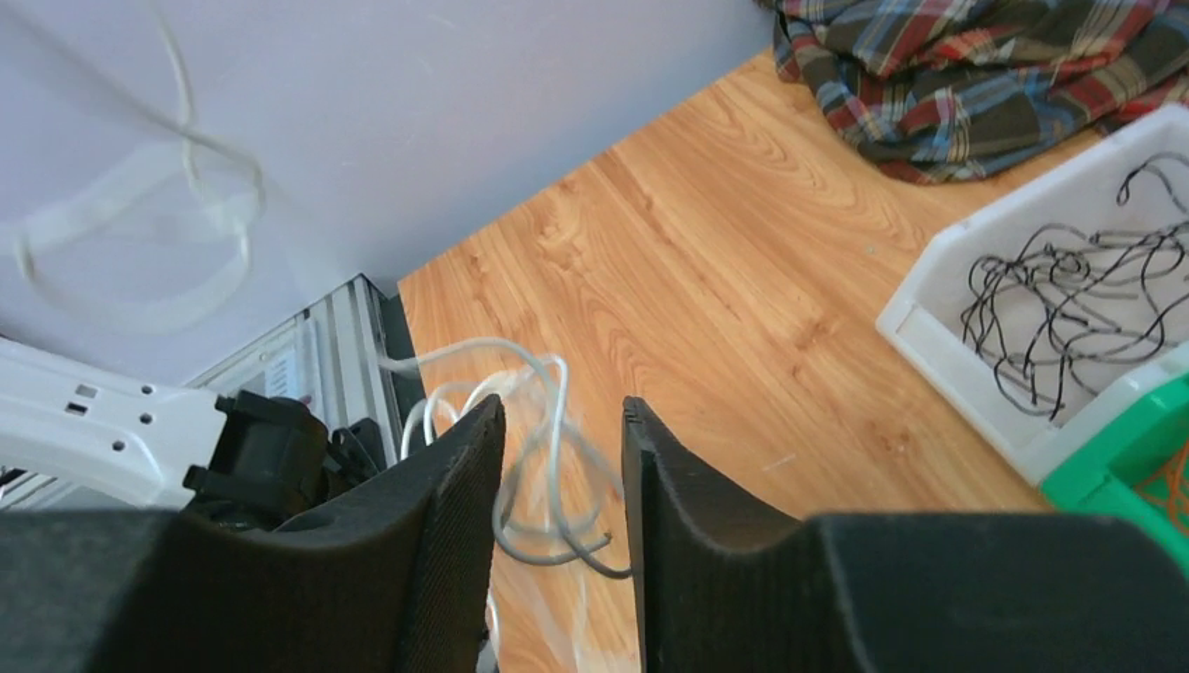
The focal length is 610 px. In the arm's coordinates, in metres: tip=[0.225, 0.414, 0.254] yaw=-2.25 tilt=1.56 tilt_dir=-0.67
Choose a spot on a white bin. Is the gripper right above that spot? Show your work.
White bin: at (954, 302)
Going straight down, the gripper lands at: (742, 636)
Error right in the picture ≈ 0.158 m
Error up in the picture ≈ 0.162 m
Picture right, in the arm's axes = (cos(yaw), sin(yaw)) = (cos(-2.25), sin(-2.25)) = (-0.628, -0.778)
Picture up, in the arm's axes = (-sin(yaw), cos(yaw)) = (0.778, -0.628)
Move = error right × picture right + error up × picture up = 0.158 × (-0.628, -0.778) + 0.162 × (0.778, -0.628) = (0.027, -0.225) m
Goal = tip + move = (0.225, 0.414) + (0.027, -0.225) = (0.252, 0.189) m
Length of the move = √(0.027² + (-0.225)²) = 0.227 m
Lined up (within 0.02 m)? 0.227 ≥ 0.02, so no
